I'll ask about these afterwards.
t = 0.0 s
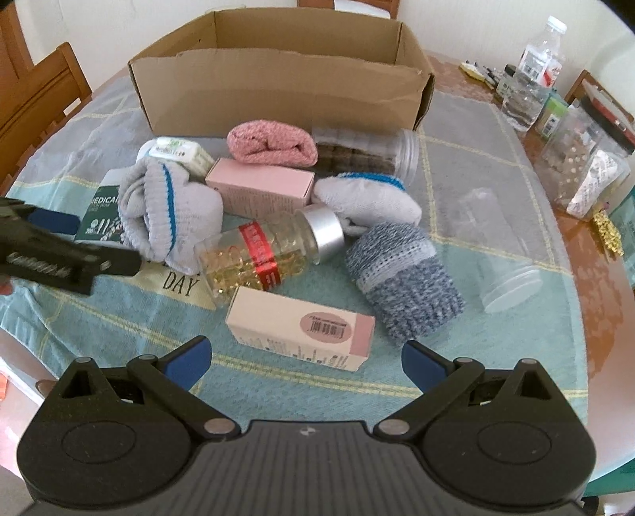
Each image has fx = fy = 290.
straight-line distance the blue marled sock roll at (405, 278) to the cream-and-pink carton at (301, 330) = 7 centimeters
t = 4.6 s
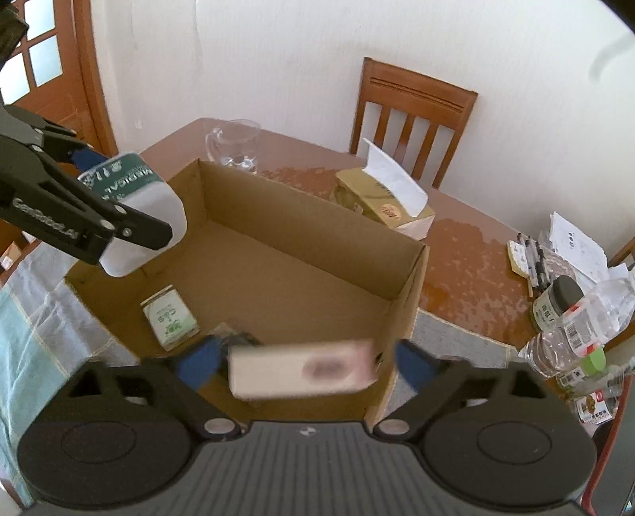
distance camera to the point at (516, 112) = 66 centimeters
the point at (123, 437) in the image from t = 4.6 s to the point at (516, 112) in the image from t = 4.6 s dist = 107 centimeters
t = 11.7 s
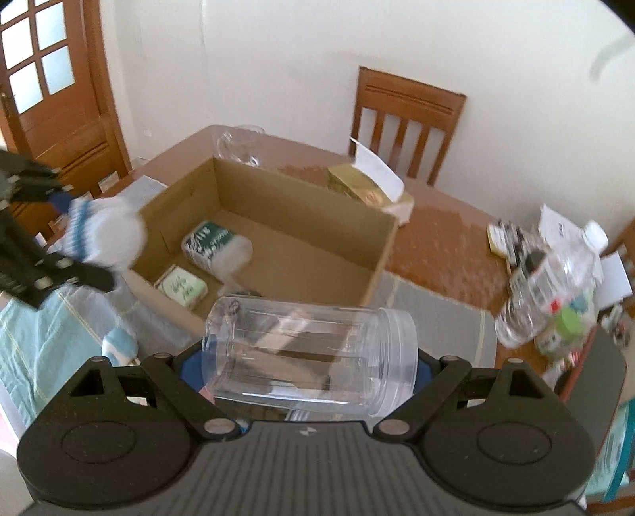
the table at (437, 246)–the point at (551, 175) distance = 80 centimeters
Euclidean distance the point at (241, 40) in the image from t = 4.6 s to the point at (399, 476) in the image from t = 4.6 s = 128 centimeters
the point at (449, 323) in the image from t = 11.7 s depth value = 36 centimeters
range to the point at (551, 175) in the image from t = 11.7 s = 75 centimeters
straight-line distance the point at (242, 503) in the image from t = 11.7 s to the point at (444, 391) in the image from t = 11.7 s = 6 centimeters
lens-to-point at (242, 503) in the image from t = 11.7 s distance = 4 centimeters
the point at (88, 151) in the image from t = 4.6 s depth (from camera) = 15 centimeters
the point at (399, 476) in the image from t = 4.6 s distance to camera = 4 centimeters
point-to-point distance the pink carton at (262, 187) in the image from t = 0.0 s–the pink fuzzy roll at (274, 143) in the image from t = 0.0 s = 3 centimeters
